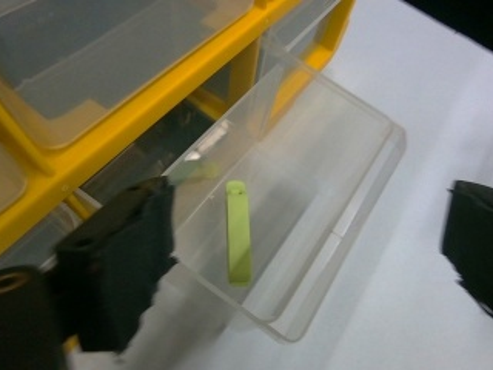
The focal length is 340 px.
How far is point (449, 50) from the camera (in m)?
0.38
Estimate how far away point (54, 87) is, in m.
0.10
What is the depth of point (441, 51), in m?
0.37
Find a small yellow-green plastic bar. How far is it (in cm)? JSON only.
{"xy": [239, 250], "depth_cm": 19.1}
